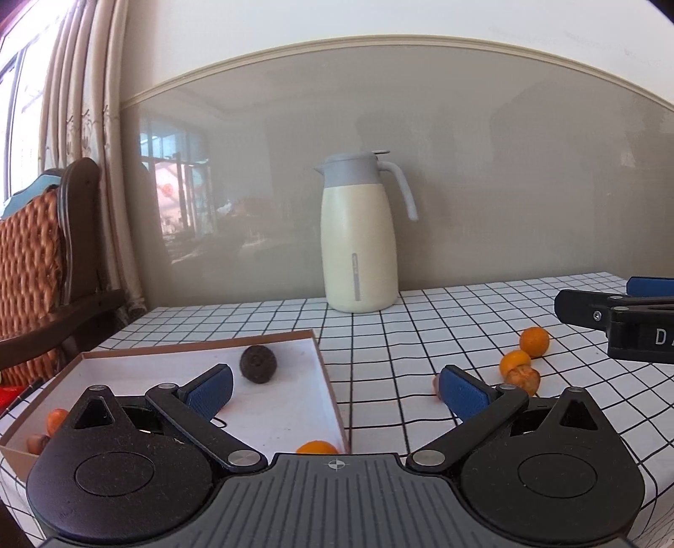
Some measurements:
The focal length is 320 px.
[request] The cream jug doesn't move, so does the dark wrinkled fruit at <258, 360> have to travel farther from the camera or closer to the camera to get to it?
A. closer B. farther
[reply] B
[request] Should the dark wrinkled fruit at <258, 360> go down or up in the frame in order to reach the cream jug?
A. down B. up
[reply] B
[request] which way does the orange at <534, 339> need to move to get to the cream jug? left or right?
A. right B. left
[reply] B
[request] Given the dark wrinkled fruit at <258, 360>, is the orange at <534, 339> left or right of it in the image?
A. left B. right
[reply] B
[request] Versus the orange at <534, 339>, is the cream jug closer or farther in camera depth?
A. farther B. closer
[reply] A
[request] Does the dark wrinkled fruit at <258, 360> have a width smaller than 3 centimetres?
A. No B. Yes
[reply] A
